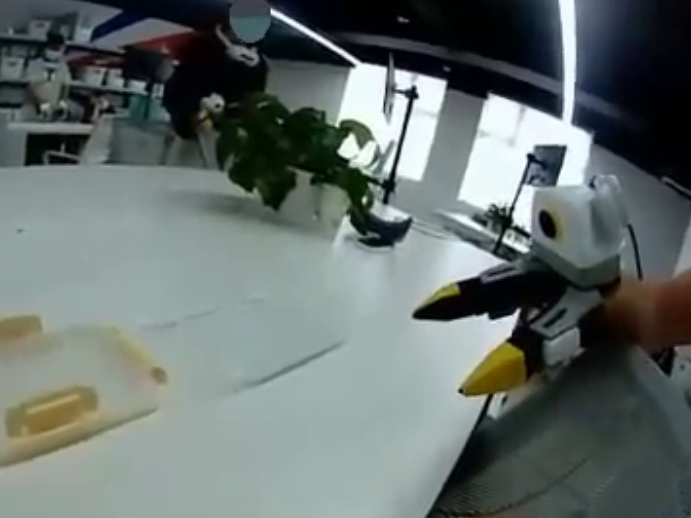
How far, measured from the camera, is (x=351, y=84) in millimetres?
6337

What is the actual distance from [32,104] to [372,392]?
219.84 inches

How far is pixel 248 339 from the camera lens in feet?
1.25

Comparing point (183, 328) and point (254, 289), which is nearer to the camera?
point (183, 328)

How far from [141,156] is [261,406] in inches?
110.10

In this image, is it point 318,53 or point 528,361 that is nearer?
point 528,361

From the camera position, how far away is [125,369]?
26.7 centimetres

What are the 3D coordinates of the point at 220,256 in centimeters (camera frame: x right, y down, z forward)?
(-18.2, -0.6, 58.9)

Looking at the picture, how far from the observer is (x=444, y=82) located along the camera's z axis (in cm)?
573.4

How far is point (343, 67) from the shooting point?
20.870 ft

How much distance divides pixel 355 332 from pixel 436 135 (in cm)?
588.9

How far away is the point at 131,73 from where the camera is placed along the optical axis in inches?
156.23

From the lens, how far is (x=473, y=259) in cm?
140.8

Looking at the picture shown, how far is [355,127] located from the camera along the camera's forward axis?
938 mm

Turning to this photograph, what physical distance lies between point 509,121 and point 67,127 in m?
5.48

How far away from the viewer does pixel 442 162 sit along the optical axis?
5841 mm

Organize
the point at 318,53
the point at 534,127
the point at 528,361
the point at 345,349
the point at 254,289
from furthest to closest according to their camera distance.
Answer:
the point at 318,53
the point at 534,127
the point at 254,289
the point at 345,349
the point at 528,361

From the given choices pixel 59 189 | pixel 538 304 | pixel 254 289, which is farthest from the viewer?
pixel 59 189

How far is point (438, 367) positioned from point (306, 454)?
25.8 cm

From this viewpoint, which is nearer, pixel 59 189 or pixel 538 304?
pixel 538 304

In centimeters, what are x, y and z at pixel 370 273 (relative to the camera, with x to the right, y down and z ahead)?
(4.6, 2.6, 75.8)

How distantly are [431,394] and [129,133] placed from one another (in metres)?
2.86

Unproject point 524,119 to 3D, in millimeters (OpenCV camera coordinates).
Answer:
(2688, -2069, 5380)
